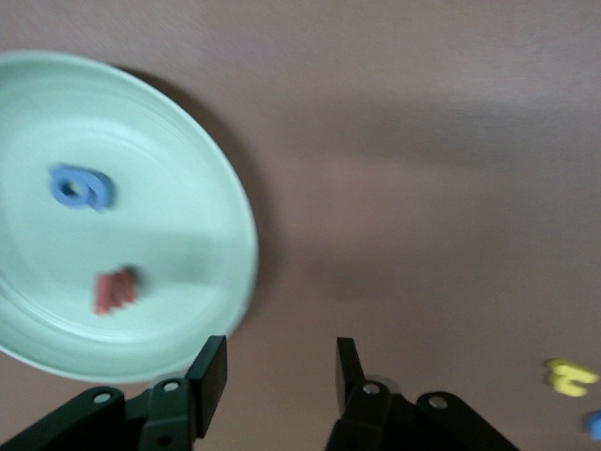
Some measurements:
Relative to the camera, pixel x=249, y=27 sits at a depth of 19.2 centimeters.
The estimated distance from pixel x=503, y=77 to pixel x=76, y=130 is 24.5 centimeters.
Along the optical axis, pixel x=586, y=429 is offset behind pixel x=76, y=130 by 10.0 centimeters.
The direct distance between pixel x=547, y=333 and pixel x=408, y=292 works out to 11.6 centimeters.
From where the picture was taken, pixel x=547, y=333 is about 26.9 centimeters away.
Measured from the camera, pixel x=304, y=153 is 21.7 centimeters away.
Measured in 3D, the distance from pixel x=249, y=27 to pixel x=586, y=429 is 40.1 centimeters.
